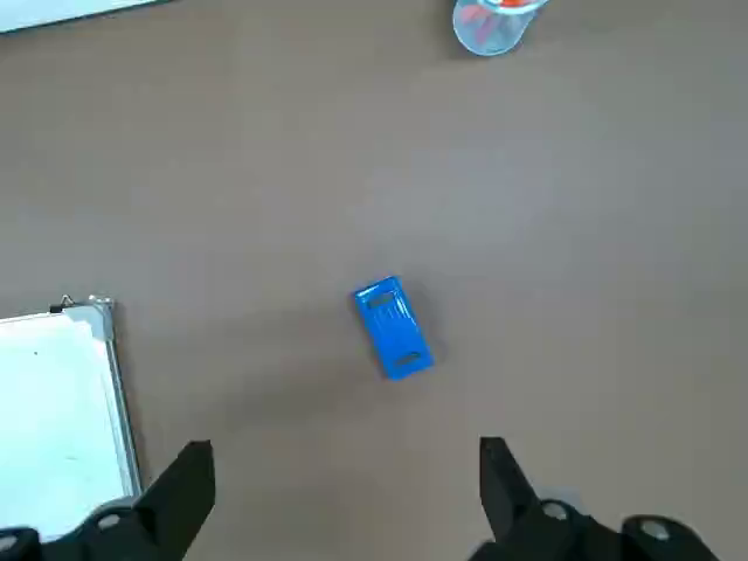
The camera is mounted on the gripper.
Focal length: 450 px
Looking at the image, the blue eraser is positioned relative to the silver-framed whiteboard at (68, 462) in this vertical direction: up.
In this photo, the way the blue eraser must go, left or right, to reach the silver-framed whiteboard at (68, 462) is left.
